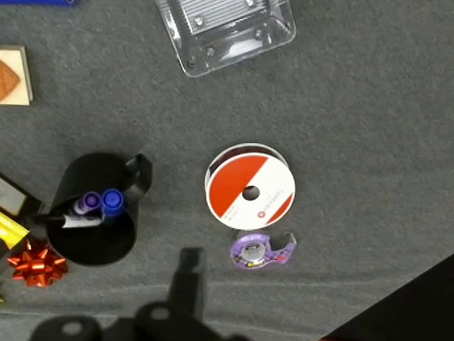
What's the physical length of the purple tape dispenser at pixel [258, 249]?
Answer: 7.8 cm
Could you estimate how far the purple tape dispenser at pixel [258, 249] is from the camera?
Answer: 59.5 cm
